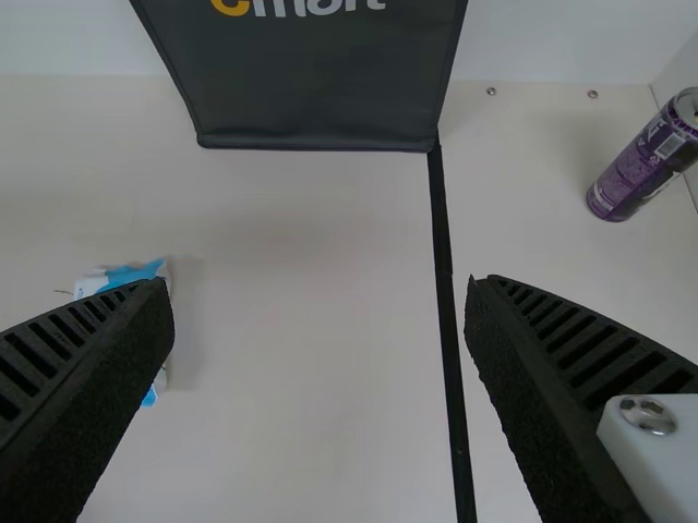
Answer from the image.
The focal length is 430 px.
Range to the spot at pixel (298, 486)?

38.3 cm, roughly.

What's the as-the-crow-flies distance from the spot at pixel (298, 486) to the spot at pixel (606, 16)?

They're about 62.9 cm apart.

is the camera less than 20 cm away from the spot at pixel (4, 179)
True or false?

false

